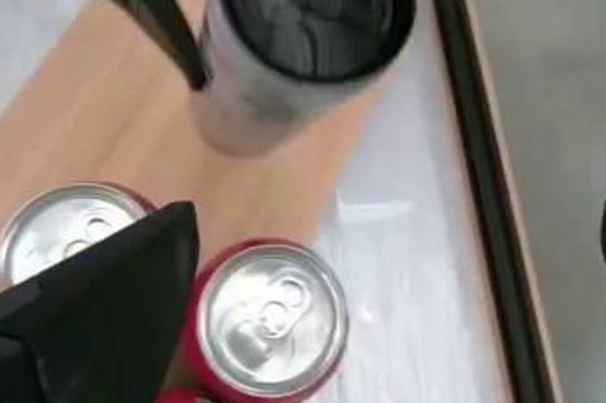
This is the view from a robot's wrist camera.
Input: Is 0.2 meters more than the distance from the fingertips to the board at <81, 111>? Format: JSON
Output: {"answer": false}
